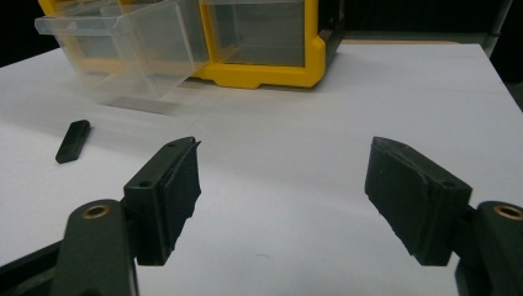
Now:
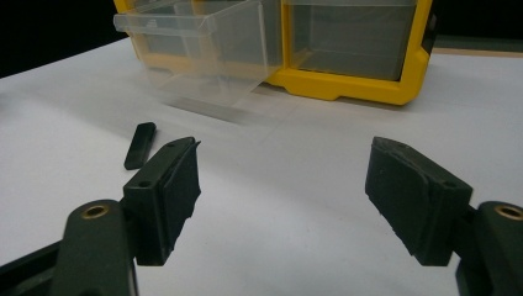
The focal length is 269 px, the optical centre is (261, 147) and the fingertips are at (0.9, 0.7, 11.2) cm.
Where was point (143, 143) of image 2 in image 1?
[75, 138]
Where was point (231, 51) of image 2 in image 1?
[155, 49]
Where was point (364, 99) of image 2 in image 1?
[283, 85]
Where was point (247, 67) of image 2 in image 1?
[174, 63]
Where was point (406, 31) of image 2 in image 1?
[302, 23]
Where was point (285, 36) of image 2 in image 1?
[209, 34]
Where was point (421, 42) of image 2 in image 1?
[317, 32]
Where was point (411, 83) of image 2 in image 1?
[314, 67]
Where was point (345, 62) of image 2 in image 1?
[263, 53]
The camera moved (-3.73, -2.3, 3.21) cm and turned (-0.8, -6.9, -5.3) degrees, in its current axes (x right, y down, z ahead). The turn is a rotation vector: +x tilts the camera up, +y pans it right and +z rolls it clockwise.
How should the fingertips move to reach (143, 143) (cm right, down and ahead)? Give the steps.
Same point in image 1: (75, 138)
Lens distortion: small
Corrected for the turn = (75, 138) rotated by (0.8, 6.9, 5.3) degrees = (121, 120)
Shift in y = 120 - 143 = -23 px
Pixels from centre = 120 - 147 = -27 px
Depth = (focal length * move down - pixels from centre * move ahead) / shift = (269 * (-2.3) - (-27) * 3.21) / (-23) = (-618.7 - (-86.67)) / (-23) = -532.03 / (-23) = 23.1 cm
Right of the camera = (x - centre x) * depth / focal length = (143 - 261) * 23.1 / 269 = -10.1 cm
Down from the camera = (y - centre y) * depth / focal length = (143 - 147) * 23.1 / 269 = -0.3 cm
Offset = (right, down, depth) - fingertips = (-10.1, -0.3, 23.1) - (0.9, 0.7, 11.2) = (-11.0, -1.0, 11.9) cm
Would closing now pinch that exact spot? no
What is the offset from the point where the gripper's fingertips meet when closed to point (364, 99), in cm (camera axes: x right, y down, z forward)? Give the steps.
Same point in image 1: (283, 85)
Lens distortion: small
Corrected for the turn = (283, 85) rotated by (0.8, 6.9, 5.3) degrees = (322, 84)
Shift in x = 322 - 364 = -42 px
Pixels from centre = 322 - 261 = 61 px
Depth = (focal length * move right - pixels from centre * move ahead) / shift = (269 * (-3.73) - 61 * 3.21) / (-42) = (-1003.37 - 195.81) / (-42) = -1199.18 / (-42) = 28.6 cm
Right of the camera: about 11.1 cm
Down from the camera: about -5.2 cm
Offset = (right, down, depth) - fingertips = (11.1, -5.2, 28.6) - (0.9, 0.7, 11.2) = (10.2, -5.9, 17.4) cm
Would closing now pinch that exact spot? no
